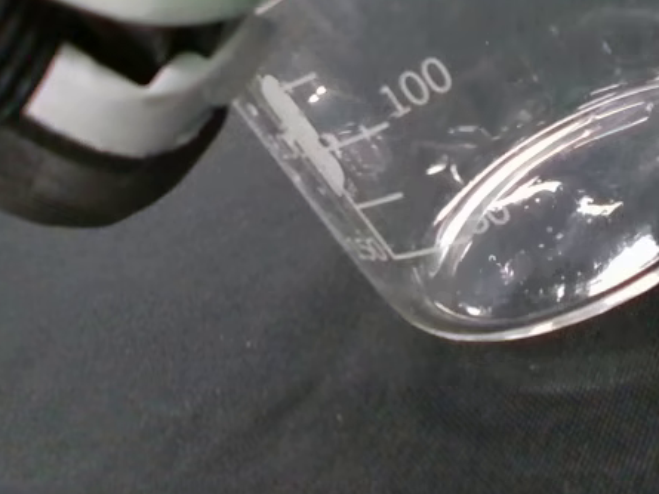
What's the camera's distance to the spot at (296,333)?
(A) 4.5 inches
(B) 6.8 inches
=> B
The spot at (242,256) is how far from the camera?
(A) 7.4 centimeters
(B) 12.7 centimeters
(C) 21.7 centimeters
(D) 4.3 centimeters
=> C
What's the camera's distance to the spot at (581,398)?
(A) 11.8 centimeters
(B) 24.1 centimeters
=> A
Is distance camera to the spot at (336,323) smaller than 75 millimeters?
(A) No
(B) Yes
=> A
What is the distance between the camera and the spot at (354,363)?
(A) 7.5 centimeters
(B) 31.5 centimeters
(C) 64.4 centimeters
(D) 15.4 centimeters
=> D
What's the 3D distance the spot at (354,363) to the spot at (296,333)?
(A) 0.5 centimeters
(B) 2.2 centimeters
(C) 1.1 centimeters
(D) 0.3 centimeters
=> B
